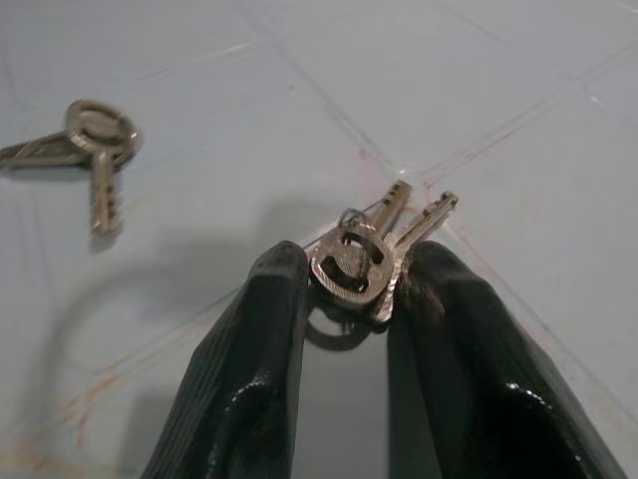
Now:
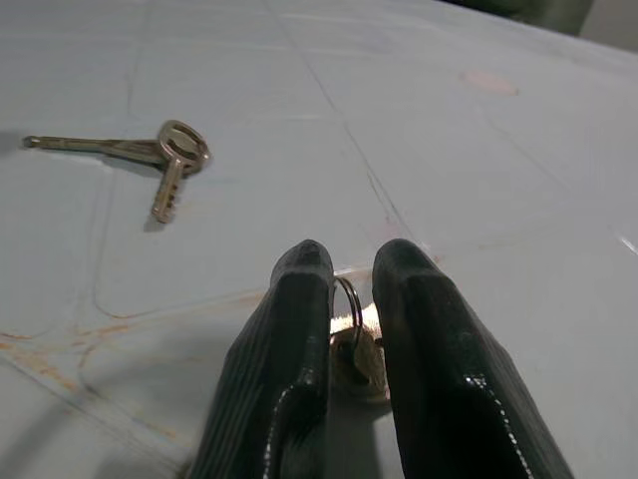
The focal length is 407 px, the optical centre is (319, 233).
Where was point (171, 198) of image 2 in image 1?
[111, 203]
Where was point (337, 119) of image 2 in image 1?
[268, 41]
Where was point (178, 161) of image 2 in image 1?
[103, 154]
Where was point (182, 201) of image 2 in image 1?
[124, 201]
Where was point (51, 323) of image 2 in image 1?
[25, 405]
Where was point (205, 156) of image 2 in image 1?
[133, 134]
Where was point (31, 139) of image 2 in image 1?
out of view
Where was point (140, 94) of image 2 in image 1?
[21, 72]
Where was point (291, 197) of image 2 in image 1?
[248, 157]
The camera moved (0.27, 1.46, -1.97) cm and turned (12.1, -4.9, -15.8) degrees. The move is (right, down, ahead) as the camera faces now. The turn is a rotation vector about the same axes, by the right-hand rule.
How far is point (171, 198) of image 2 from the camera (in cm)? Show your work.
In image 1: (111, 203)
Lens distortion: small
Corrected for the turn = (111, 203) rotated by (-12.1, 4.9, 15.8) degrees = (158, 239)
Disparity in y = 239 - 198 = 41 px
Pixels from centre = 239 - 233 = 6 px
Depth = (focal length * move down - pixels from centre * move ahead) / disparity = (407 * 1.46 - 6 * (-1.97)) / 41 = (594.22 - (-11.82)) / 41 = 606.04 / 41 = 14.8 cm
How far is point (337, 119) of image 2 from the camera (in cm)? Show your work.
In image 1: (268, 41)
Lens distortion: small
Corrected for the turn = (268, 41) rotated by (-12.1, 4.9, 15.8) degrees = (344, 136)
Disparity in y = 136 - 119 = 17 px
Pixels from centre = 136 - 233 = -97 px
Depth = (focal length * move down - pixels from centre * move ahead) / disparity = (407 * 1.46 - (-97) * (-1.97)) / 17 = (594.22 - 191.09) / 17 = 403.13 / 17 = 23.7 cm
